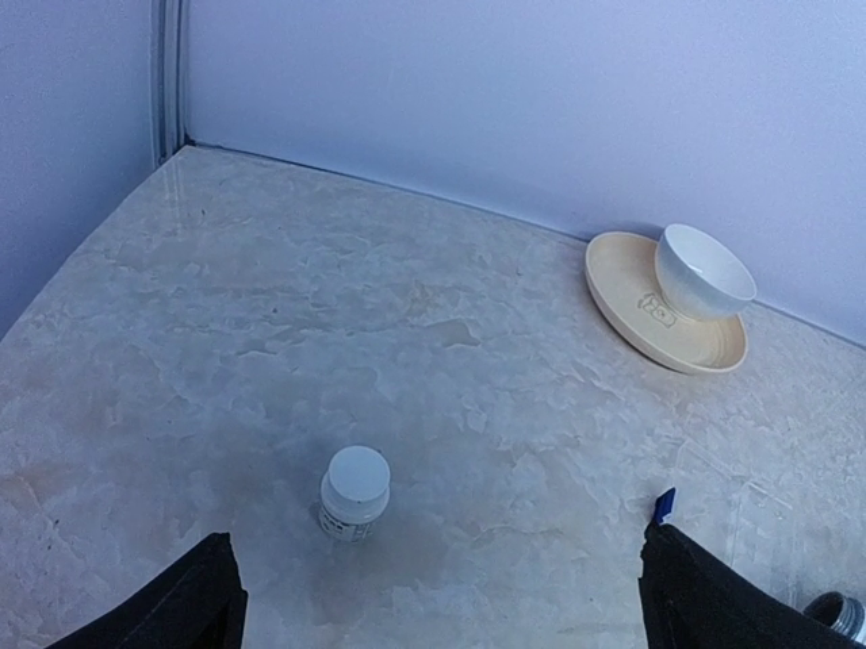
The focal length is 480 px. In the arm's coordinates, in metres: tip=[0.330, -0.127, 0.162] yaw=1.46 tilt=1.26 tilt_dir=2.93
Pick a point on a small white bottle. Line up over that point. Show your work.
Small white bottle: at (356, 483)
Where the gripper would land: (356, 643)
Offset right in the image ≈ -0.010 m
Offset up in the image ≈ 0.064 m
Image right, in the arm's axes = (cos(yaw), sin(yaw)) = (cos(1.46), sin(1.46)) = (0.111, 0.994)
Image up, in the arm's axes = (-sin(yaw), cos(yaw)) = (-0.994, 0.111)
Move = offset right * image right + offset up * image up = -0.010 * (0.111, 0.994) + 0.064 * (-0.994, 0.111) = (-0.065, -0.003) m
Target = tip + move = (0.330, -0.127) + (-0.065, -0.003) = (0.265, -0.130) m
Distance to move = sqrt((-0.065)^2 + (-0.003)^2) = 0.065 m
Lined up already (within 0.02 m)? 0.065 >= 0.02, so no
